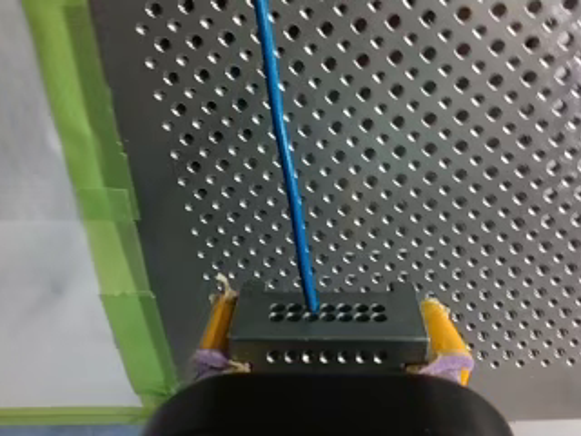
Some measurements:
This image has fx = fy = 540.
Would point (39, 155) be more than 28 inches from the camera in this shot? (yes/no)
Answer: No.
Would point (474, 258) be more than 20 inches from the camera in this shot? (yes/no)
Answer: No.
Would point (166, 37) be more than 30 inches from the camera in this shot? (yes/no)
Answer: No.
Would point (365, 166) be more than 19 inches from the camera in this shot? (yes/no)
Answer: No.
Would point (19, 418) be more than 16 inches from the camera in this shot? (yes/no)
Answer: Yes.
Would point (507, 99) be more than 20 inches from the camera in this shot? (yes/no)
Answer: No.
